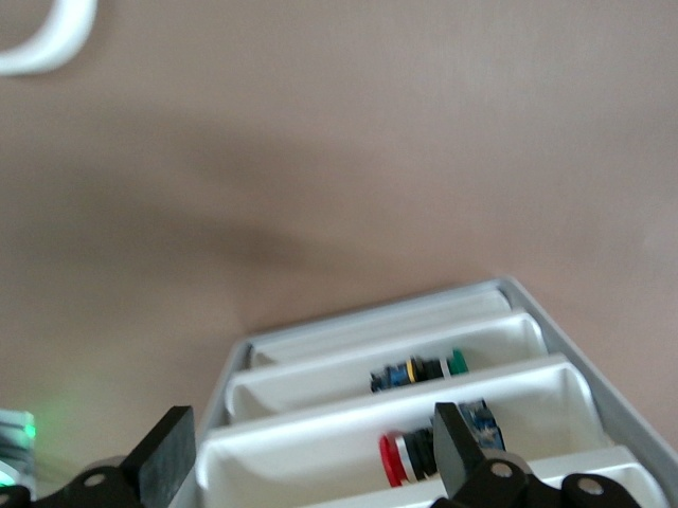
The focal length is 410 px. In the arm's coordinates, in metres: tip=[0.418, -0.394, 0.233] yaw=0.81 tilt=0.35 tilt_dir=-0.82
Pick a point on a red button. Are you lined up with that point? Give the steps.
Red button: at (396, 455)
Where the gripper would land: (334, 218)
Gap right in the picture ~ 0.043 m
Gap up in the picture ~ -0.100 m
Picture right, in the arm's axes = (cos(yaw), sin(yaw)) = (cos(0.81), sin(0.81)) = (0.689, 0.724)
Picture up, in the arm's axes = (-sin(yaw), cos(yaw)) = (-0.724, 0.689)
Move = gap right * picture right + gap up * picture up = 0.043 * (0.689, 0.724) + (-0.100) * (-0.724, 0.689) = (0.102, -0.038) m
New position = tip + move = (0.418, -0.394) + (0.102, -0.038) = (0.520, -0.432) m
Length of the move = sqrt(0.102**2 + (-0.038)**2) = 0.109 m
Lined up (within 0.02 m)? 0.109 >= 0.02, so no
